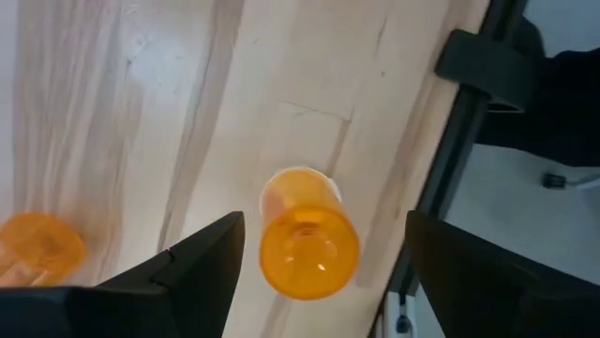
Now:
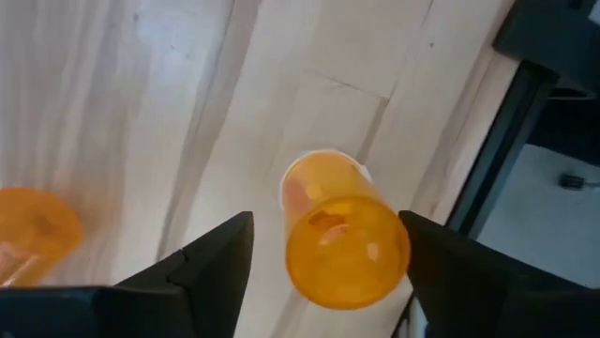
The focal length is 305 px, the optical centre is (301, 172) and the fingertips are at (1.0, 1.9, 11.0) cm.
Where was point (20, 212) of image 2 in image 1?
[30, 235]
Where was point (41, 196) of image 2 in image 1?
[49, 220]
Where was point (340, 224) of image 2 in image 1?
[306, 230]
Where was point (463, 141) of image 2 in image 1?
[418, 152]
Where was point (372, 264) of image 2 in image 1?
[331, 262]
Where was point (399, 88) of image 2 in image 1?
[358, 111]
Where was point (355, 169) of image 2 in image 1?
[323, 183]
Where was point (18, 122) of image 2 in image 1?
[28, 155]
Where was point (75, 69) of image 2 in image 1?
[78, 106]
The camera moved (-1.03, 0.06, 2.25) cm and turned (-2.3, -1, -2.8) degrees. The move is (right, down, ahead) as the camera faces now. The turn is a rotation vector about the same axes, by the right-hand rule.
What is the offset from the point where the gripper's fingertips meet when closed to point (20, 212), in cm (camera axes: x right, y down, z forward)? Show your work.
Same point in image 1: (30, 235)
Lens distortion: small
Corrected for the turn = (30, 235) rotated by (2.3, 1, 2.8) degrees = (39, 209)
Disparity in x = 39 - 20 = 19 px
Pixels from centre = 39 - 301 = -262 px
Depth = (focal length · move right - pixels from centre · move ahead) / disparity = (305 · (-1.03) - (-262) · 2.25) / 19 = (-314.15 - (-589.5)) / 19 = 275.35 / 19 = 14.5 cm
Right of the camera ≈ -13.6 cm
Down from the camera ≈ 2.0 cm
From the fingertips = (right, down, depth) - fingertips = (-13.6, 2.0, 14.5) - (1.0, 1.9, 11.0) = (-14.6, 0.1, 3.5) cm
Between the fingers? no
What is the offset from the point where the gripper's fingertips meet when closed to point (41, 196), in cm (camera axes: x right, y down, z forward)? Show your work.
Same point in image 1: (49, 220)
Lens distortion: small
Corrected for the turn = (49, 220) rotated by (2.3, 1, 2.8) degrees = (57, 195)
Disparity in x = 57 - 41 = 16 px
Pixels from centre = 57 - 301 = -244 px
Depth = (focal length · move right - pixels from centre · move ahead) / disparity = (305 · (-1.03) - (-244) · 2.25) / 16 = (-314.15 - (-549)) / 16 = 234.85 / 16 = 14.7 cm
Right of the camera ≈ -12.7 cm
Down from the camera ≈ 1.2 cm
From the fingertips = (right, down, depth) - fingertips = (-12.7, 1.2, 14.7) - (1.0, 1.9, 11.0) = (-13.7, -0.7, 3.7) cm
Between the fingers? no
